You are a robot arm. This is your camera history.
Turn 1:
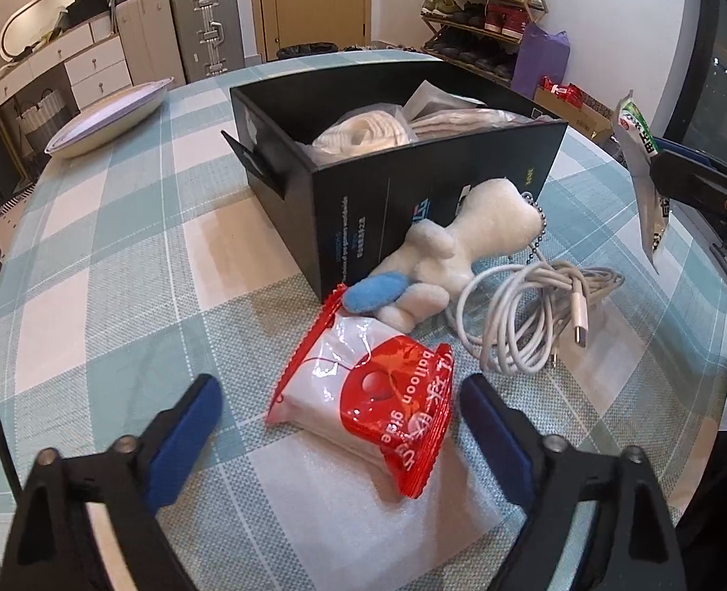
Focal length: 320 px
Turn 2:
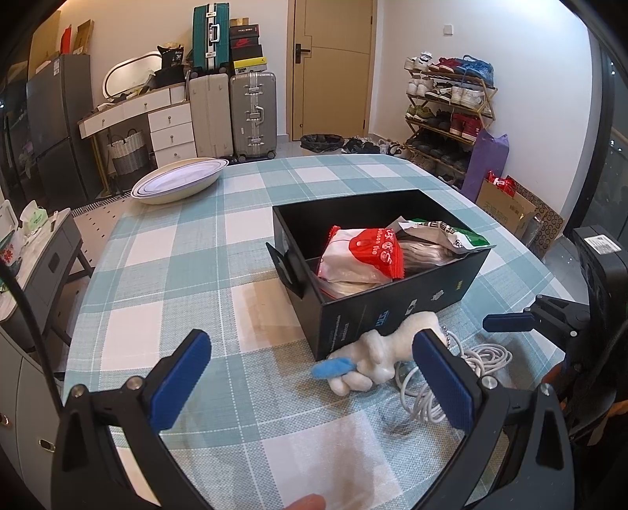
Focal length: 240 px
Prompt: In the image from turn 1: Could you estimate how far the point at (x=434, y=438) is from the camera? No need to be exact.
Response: approximately 0.10 metres

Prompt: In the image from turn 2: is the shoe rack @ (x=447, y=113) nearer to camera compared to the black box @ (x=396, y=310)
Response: no

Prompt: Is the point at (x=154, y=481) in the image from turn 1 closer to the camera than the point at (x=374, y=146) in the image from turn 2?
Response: yes

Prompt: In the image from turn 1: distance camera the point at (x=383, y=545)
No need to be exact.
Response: approximately 0.09 metres

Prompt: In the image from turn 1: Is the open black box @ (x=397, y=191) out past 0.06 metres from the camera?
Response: yes

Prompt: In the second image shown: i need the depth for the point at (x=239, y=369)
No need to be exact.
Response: approximately 0.17 metres

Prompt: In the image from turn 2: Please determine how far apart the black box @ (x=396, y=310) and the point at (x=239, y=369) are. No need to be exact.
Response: approximately 0.13 metres

